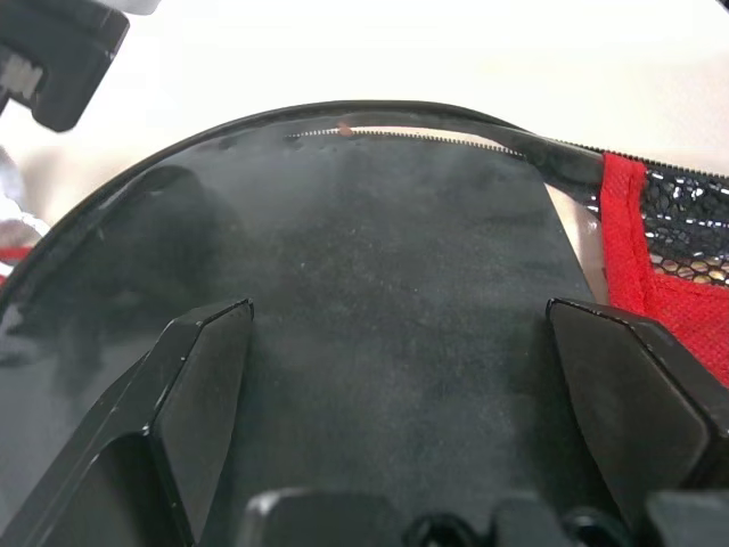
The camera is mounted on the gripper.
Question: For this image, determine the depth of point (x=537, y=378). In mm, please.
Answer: 96 mm.

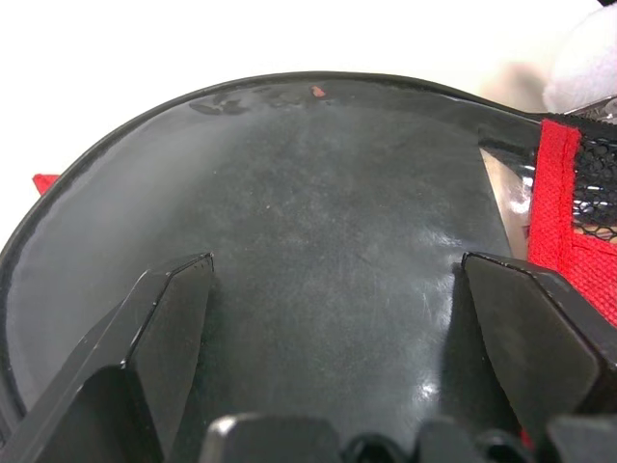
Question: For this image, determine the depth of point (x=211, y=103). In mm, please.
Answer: 169 mm.

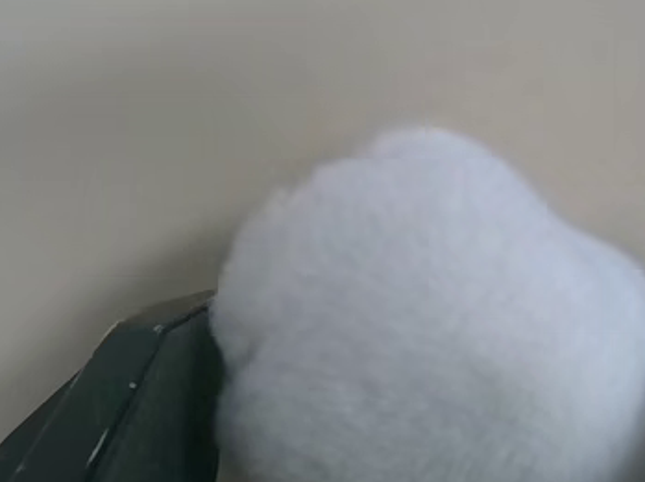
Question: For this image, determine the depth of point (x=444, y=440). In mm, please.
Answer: 78 mm.

